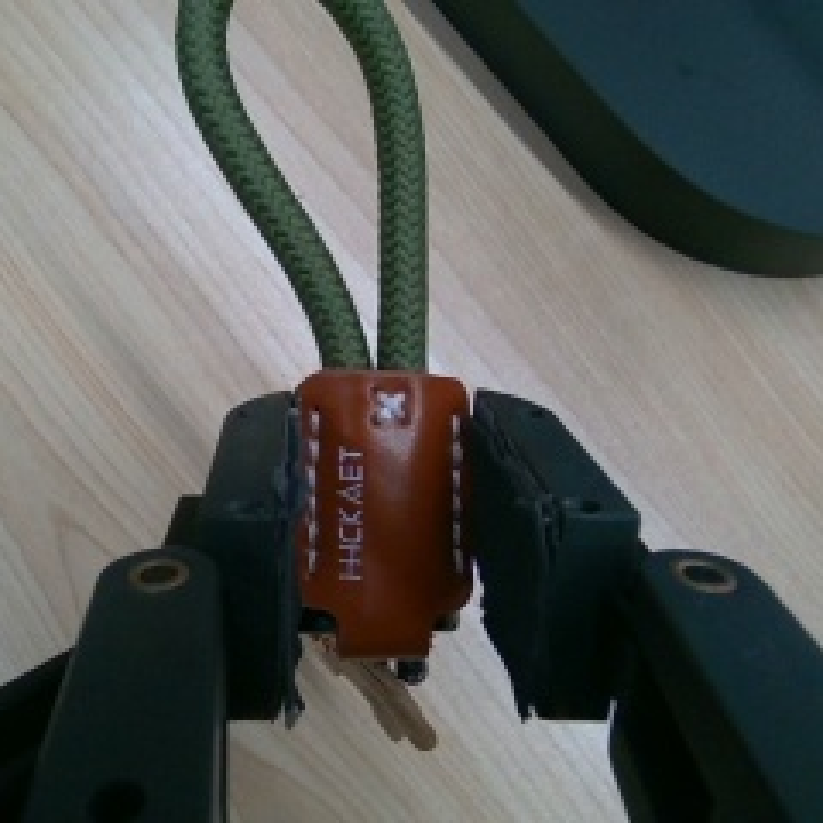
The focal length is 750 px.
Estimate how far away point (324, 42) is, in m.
0.232
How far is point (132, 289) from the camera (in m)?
0.214
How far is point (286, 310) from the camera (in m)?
0.215
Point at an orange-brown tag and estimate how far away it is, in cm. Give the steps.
Location: (385, 564)
Opposite edges: (384, 372), (384, 656)
Size in the image = 656 - 372 = 284 px
Real size: about 3.7 cm
Distance from the camera = focal length * real size / size in the image = 750 * 3.7 / 284 = 9.8 cm
